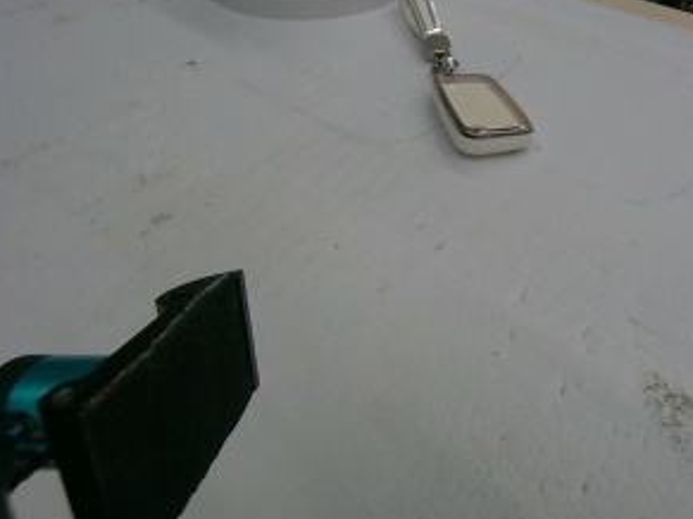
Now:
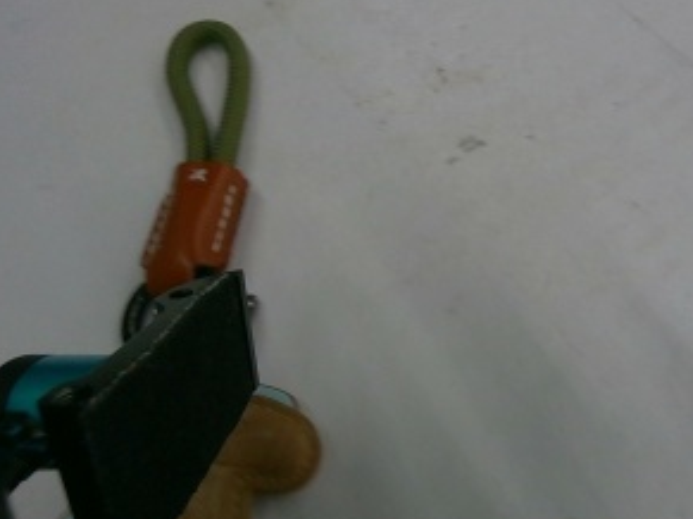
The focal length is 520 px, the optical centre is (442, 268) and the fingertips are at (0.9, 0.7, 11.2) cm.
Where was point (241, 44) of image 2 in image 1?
out of view
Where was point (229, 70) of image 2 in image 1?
out of view
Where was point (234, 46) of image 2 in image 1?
out of view
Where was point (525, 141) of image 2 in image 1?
[203, 207]
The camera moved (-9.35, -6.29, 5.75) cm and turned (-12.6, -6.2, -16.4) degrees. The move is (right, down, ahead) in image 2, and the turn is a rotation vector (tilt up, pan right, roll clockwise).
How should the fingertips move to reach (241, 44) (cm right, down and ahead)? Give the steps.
In image 1: out of view, so can't triangulate
Depth by eye: about 17.6 cm
Right of the camera: about -6.9 cm
Down from the camera: about -7.7 cm
From the fingertips = (right, down, depth) - fingertips = (-6.9, -7.7, 17.6) - (0.9, 0.7, 11.2) = (-7.8, -8.4, 6.4) cm
Between the fingers? no
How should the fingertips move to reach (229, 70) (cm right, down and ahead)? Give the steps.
In image 1: out of view, so can't triangulate
Depth by eye: about 17.1 cm
Right of the camera = (x - centre x) * depth / focal length = (229 - 442) * 17.1 / 520 = -7.0 cm
Down from the camera = (y - centre y) * depth / focal length = (70 - 268) * 17.1 / 520 = -6.5 cm
From the fingertips = (right, down, depth) - fingertips = (-7.0, -6.5, 17.1) - (0.9, 0.7, 11.2) = (-7.9, -7.2, 5.9) cm
Between the fingers? no
